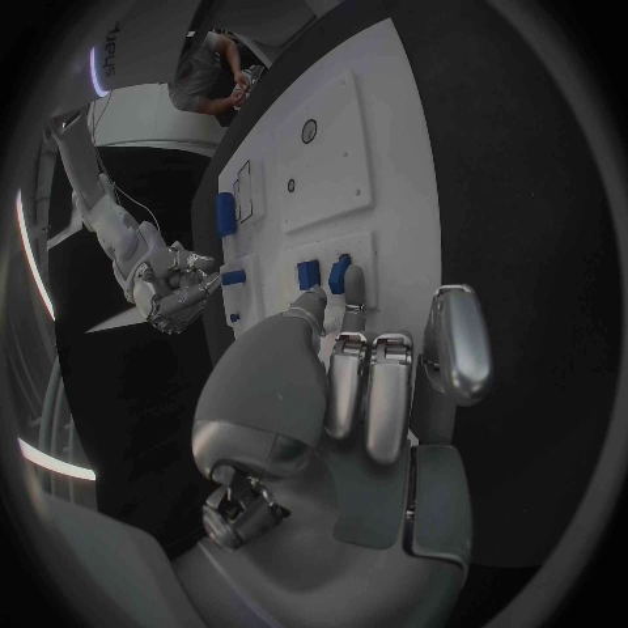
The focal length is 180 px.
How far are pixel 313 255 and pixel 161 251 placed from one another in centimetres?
22.6

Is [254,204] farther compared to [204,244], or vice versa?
[204,244]

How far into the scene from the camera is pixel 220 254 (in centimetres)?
38.2

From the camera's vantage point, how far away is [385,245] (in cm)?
13.3

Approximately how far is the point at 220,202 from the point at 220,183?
4.18 inches

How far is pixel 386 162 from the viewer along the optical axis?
0.116 m

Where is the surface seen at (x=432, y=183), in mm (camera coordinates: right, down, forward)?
(84, -76, 98)

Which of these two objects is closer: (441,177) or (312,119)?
(441,177)

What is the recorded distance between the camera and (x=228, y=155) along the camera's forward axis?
293 mm

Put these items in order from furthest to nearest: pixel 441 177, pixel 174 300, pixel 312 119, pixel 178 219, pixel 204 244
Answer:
1. pixel 178 219
2. pixel 204 244
3. pixel 174 300
4. pixel 312 119
5. pixel 441 177

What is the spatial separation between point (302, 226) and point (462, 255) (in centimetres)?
14.9

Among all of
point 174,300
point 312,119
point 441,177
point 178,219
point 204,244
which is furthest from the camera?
point 178,219

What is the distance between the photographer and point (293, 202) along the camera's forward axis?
0.177 metres

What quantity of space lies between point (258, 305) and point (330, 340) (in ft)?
0.428

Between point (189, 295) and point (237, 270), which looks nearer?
point (189, 295)

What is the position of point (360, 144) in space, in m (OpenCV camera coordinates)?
(0.036, -0.113, 0.117)

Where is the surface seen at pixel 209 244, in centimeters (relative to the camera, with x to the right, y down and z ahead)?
(-30.0, -16.0, 42.9)

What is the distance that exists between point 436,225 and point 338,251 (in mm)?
83

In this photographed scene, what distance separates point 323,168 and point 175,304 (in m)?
0.216

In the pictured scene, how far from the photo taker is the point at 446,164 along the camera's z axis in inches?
3.54

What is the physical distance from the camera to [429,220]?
0.349ft

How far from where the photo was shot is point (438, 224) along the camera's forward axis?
103 mm

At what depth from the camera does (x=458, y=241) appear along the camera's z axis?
99mm
